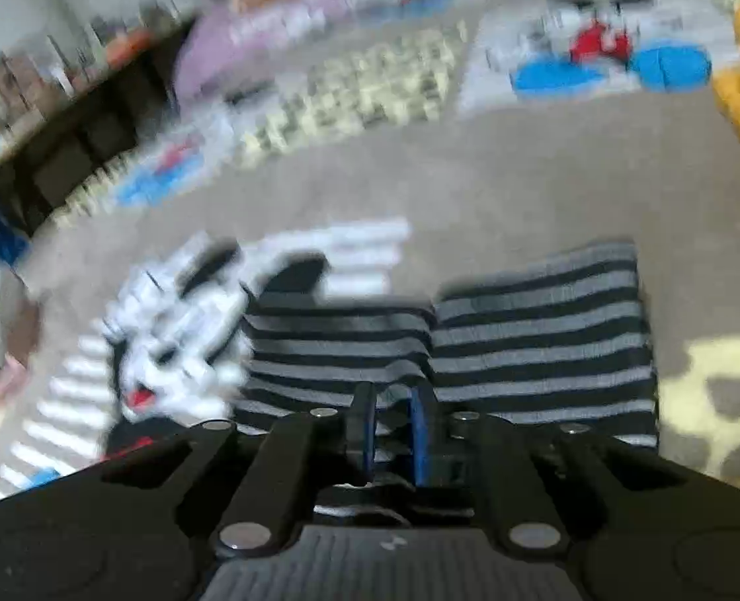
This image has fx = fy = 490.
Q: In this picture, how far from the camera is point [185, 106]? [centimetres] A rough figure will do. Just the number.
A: 123
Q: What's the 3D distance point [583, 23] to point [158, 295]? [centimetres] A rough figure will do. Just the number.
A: 52
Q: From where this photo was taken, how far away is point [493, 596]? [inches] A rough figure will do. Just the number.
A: 2
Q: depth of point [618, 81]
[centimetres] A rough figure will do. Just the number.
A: 33
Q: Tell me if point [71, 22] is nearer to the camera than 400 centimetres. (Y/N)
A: Y
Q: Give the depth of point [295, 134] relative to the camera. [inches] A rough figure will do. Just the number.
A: 20
